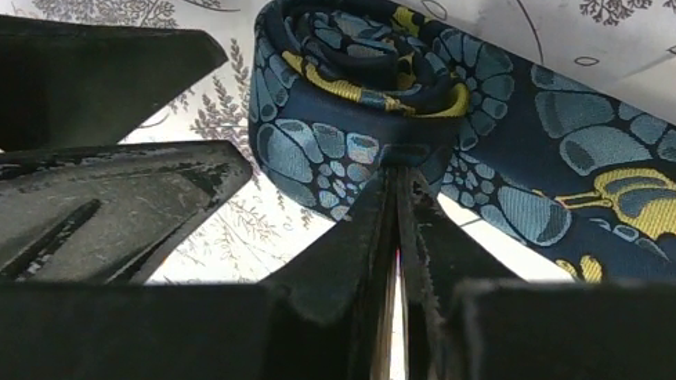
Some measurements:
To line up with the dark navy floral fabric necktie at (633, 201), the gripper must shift right.
